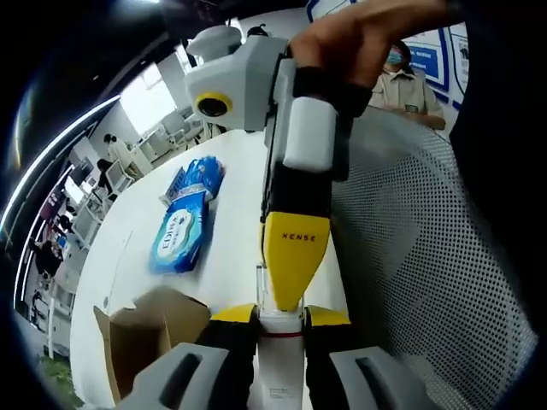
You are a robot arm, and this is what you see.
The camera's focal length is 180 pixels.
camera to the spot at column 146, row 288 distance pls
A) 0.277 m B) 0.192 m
A
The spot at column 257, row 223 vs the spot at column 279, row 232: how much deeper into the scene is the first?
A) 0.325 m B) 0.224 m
B
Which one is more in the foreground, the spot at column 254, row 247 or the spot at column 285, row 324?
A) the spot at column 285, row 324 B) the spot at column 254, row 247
A
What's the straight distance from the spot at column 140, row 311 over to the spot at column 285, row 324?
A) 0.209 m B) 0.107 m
A
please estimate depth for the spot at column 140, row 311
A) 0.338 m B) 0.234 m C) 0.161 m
C
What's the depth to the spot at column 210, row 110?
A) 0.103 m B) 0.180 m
A
